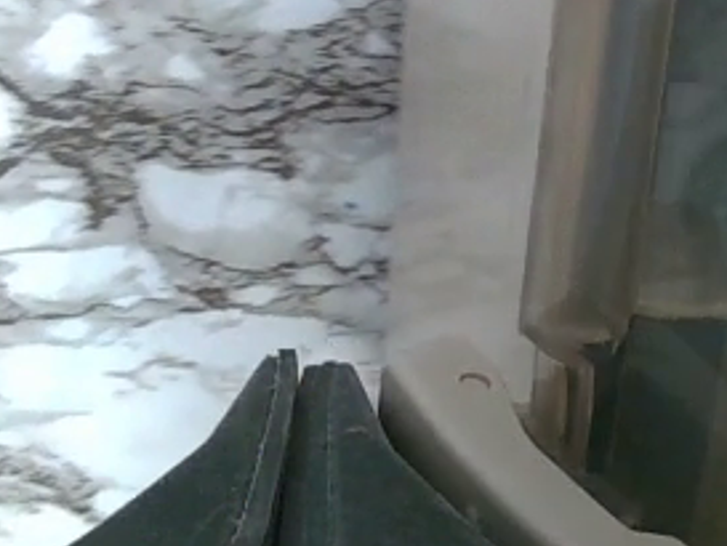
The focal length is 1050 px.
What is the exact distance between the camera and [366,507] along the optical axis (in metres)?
0.090

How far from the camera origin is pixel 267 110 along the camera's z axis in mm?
222

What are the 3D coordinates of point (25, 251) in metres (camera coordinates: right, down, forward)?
(-0.072, -0.005, 0.220)

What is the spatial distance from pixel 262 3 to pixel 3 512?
0.428 feet

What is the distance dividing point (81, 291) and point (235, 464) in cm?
13.6

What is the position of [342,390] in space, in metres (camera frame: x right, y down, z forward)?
(-0.003, 0.014, 0.126)

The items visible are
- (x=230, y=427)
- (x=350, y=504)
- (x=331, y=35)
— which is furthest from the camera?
(x=331, y=35)

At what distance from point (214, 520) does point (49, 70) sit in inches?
5.66

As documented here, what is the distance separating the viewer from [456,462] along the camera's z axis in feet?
0.395

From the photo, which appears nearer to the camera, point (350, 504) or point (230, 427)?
point (350, 504)

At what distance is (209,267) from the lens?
0.232m

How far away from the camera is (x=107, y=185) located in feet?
0.720

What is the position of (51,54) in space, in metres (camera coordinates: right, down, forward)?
(-0.062, -0.044, 0.206)

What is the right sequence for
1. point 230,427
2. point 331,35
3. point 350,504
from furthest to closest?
point 331,35 → point 230,427 → point 350,504

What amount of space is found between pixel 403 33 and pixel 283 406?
123mm

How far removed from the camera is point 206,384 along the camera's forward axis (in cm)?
24.3

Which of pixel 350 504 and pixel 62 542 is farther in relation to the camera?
pixel 62 542

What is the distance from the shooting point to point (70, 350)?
23.1 centimetres

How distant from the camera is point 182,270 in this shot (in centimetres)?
23.1

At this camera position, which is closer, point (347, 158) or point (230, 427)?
point (230, 427)

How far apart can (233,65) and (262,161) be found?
22 mm

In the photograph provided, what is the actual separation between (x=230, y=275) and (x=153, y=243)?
0.062 ft

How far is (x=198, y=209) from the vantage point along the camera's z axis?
22.7 cm
